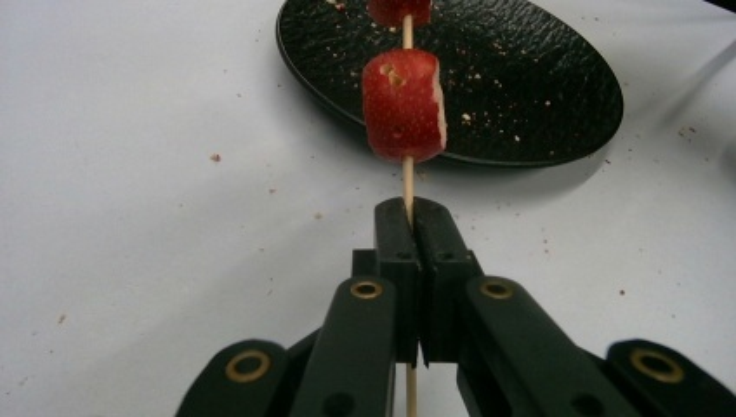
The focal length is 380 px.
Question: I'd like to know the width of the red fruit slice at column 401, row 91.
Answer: roughly 0.018 m

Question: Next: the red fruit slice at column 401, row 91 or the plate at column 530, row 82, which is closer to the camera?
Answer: the red fruit slice

